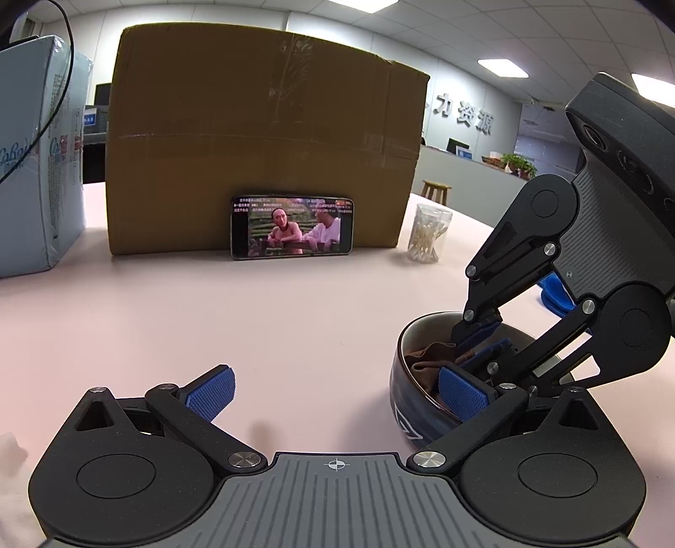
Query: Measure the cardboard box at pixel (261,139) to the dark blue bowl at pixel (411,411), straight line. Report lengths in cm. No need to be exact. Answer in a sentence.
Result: In the real scene, the cardboard box at pixel (261,139) and the dark blue bowl at pixel (411,411) are separated by 33 cm, point to point.
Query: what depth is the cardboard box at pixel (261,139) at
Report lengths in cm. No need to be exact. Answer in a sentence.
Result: The cardboard box at pixel (261,139) is at a depth of 33 cm.
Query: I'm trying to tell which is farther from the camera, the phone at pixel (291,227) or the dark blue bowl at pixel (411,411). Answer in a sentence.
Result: Seen from the camera, of the phone at pixel (291,227) and the dark blue bowl at pixel (411,411) the further one is the phone.
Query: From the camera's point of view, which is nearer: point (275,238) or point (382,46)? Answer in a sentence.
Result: In this photo, of point (275,238) and point (382,46), the one closer to the camera is point (275,238).
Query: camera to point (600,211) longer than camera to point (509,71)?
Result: No.
